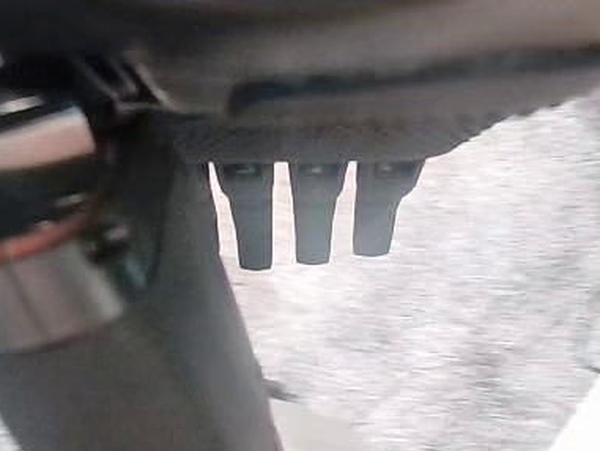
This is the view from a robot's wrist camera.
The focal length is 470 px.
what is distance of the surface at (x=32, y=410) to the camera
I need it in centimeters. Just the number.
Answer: 6.1
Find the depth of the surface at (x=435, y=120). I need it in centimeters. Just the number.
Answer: 6.5
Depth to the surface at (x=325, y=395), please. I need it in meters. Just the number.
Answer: 0.518
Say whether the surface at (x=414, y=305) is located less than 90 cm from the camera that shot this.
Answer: Yes.
